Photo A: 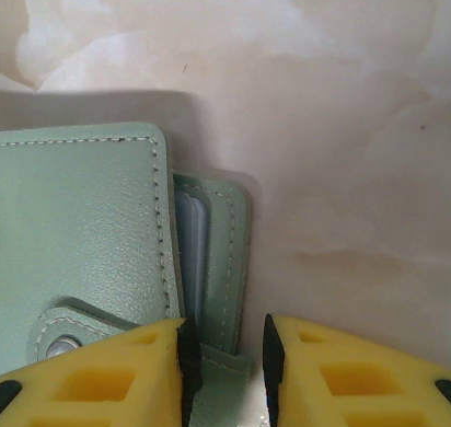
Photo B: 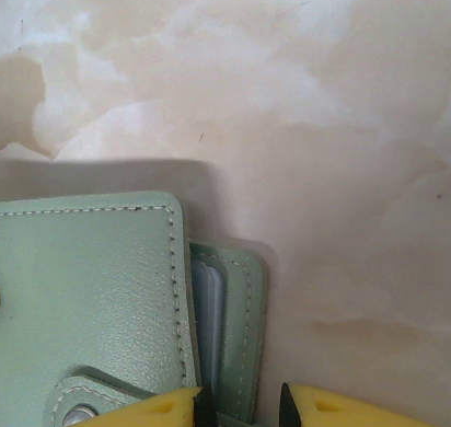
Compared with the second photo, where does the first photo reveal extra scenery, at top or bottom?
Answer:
bottom
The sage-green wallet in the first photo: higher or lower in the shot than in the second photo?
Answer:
higher
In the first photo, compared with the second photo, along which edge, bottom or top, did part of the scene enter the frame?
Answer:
bottom
